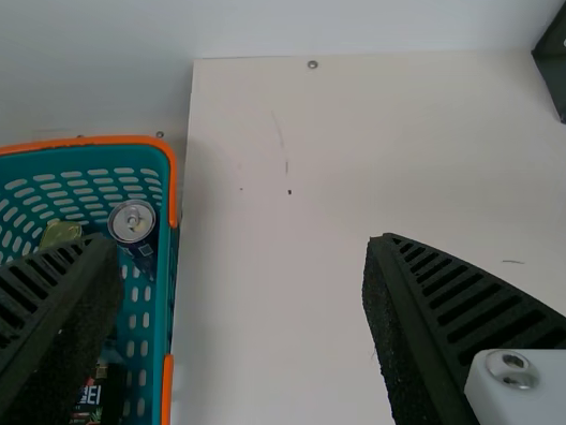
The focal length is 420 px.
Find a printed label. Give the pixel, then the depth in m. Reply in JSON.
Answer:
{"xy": [88, 419], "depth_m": 0.453}

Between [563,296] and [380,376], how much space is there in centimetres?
21.5

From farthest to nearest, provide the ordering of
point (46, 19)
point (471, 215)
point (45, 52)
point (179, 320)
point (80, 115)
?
point (80, 115) > point (45, 52) > point (46, 19) > point (471, 215) > point (179, 320)

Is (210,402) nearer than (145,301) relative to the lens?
Yes

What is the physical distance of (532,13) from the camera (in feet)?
1.792

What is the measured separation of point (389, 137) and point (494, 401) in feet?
1.629

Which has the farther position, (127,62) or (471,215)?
(127,62)

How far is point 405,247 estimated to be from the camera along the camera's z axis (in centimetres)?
11.3

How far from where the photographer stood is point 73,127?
71.4cm

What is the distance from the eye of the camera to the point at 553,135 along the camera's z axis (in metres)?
0.533

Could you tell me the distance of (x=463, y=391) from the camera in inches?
2.76

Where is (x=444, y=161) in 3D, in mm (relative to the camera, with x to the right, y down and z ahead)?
(198, -63, 517)

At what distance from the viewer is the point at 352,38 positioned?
572mm

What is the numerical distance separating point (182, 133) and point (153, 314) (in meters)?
0.307

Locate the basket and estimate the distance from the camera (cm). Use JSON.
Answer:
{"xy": [165, 311], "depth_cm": 37.5}

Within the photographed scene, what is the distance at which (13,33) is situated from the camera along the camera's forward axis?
21.10 inches

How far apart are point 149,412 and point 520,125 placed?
23.43 inches

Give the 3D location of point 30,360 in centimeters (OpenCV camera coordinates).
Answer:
(-4.5, 2.6, 7.3)

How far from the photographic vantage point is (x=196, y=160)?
52.0 cm
